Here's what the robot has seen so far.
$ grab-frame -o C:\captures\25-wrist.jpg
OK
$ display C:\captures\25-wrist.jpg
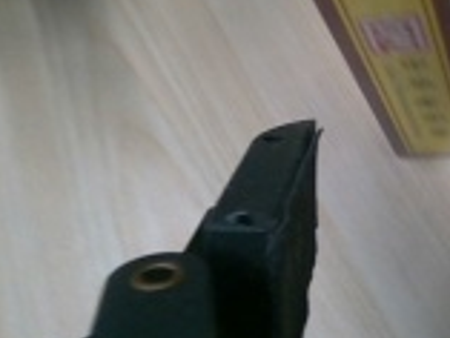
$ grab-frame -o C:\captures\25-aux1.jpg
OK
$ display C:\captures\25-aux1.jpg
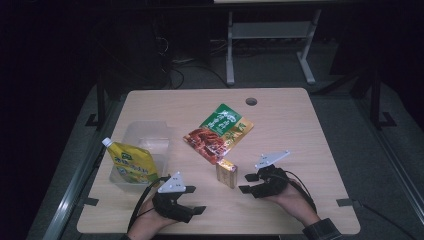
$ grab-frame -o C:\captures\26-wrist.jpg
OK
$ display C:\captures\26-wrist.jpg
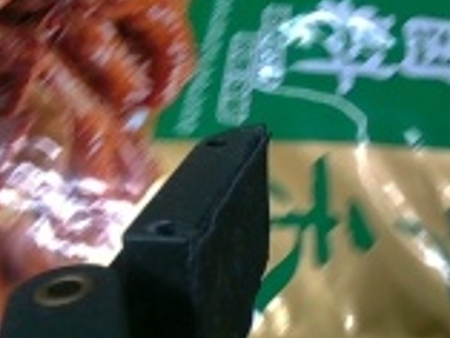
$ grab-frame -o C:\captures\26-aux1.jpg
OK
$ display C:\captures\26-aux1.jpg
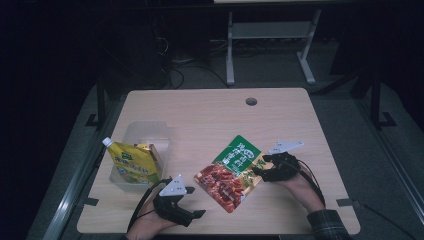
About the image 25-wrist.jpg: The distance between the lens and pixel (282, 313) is 0.07 m.
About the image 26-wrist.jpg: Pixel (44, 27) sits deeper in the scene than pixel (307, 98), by 0.03 m.
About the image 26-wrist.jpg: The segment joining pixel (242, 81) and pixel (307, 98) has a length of 0.02 m.
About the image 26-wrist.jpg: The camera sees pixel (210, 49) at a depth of 0.17 m.
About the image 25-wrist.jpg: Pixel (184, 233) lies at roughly 0.17 m from the camera.
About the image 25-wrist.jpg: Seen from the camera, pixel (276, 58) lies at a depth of 0.18 m.
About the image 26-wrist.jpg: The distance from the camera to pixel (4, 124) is 0.18 m.
